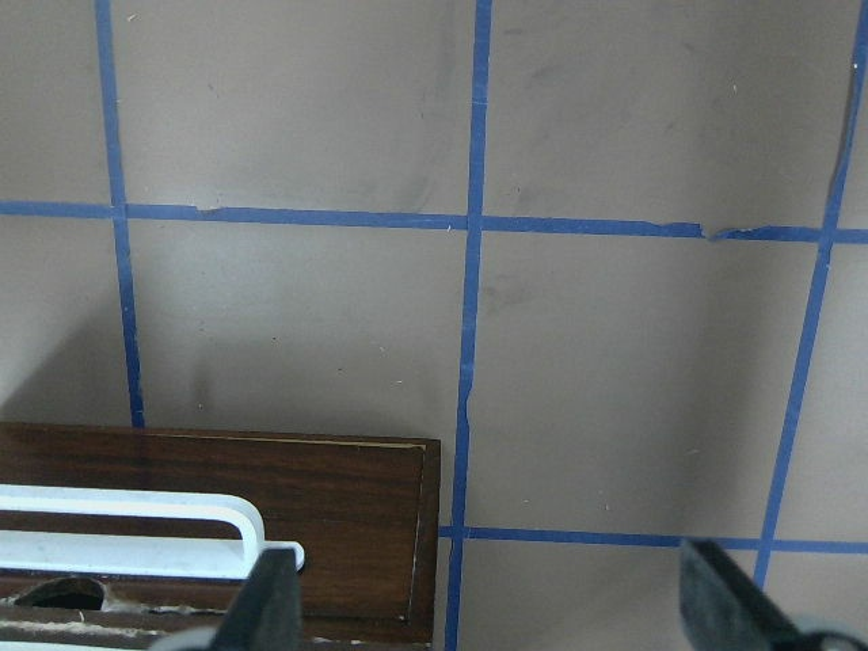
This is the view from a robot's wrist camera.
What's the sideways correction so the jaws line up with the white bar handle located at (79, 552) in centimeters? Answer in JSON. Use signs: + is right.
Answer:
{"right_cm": -19.1}
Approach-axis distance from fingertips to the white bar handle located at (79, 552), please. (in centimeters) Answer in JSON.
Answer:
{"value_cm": 14.7}
